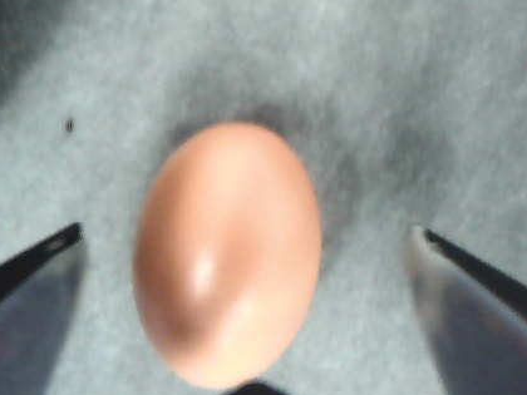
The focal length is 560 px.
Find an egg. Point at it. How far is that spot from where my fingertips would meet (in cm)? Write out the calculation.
Where the fingertips would meet: pixel (246, 237), depth ≈ 13.4 cm
Egg: pixel (227, 248), depth ≈ 12.0 cm
Forward = object depth - fingertip depth = 12.0 - 13.4 = -1.4 cm
Right of the fingertips ≈ -0.4 cm
Down from the fingertips ≈ 0.0 cm
Distance = sqrt(forward^2 + right^2 + down^2) = sqrt((-1.4)^2 + (-0.4)^2 + 0.0^2) = 1.5 cm
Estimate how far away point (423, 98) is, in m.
0.15
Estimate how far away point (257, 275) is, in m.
0.12
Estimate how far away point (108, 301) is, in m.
0.16
